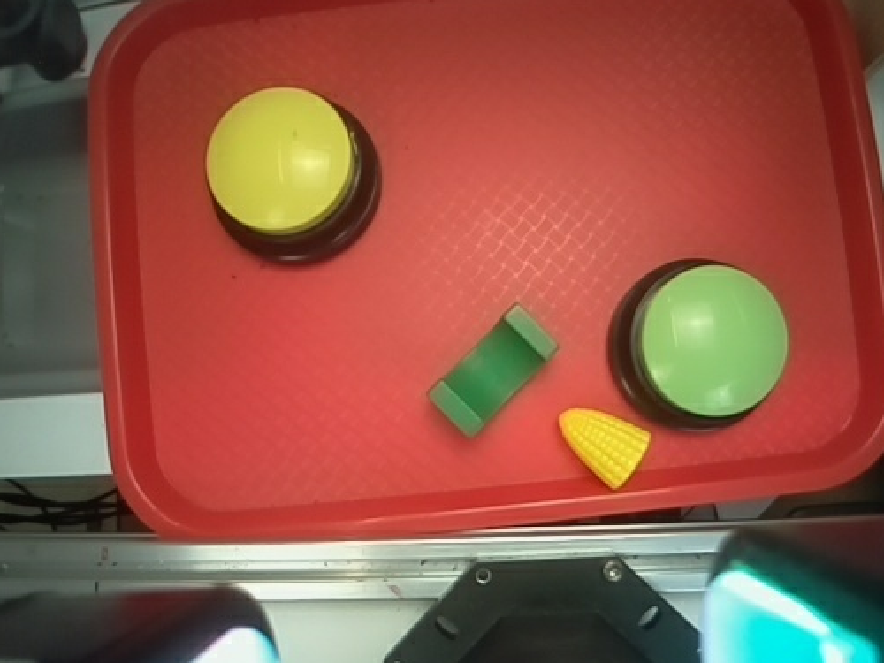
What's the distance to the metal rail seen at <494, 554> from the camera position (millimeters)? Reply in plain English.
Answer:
The distance between the lens and the metal rail seen at <494, 554> is 283 mm.
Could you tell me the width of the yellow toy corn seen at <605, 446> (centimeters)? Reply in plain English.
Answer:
The yellow toy corn seen at <605, 446> measures 2.7 cm across.
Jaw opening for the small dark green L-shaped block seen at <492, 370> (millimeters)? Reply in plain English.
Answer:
The real width of the small dark green L-shaped block seen at <492, 370> is roughly 30 mm.
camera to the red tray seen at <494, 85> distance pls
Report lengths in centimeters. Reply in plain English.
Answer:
Relative to the camera, the red tray seen at <494, 85> sits at a depth of 30.6 cm.
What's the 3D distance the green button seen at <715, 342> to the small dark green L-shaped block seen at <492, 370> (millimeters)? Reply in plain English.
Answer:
The distance from the green button seen at <715, 342> to the small dark green L-shaped block seen at <492, 370> is 106 mm.
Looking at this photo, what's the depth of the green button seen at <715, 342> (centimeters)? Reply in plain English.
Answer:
The green button seen at <715, 342> lies at roughly 26.9 cm from the camera.
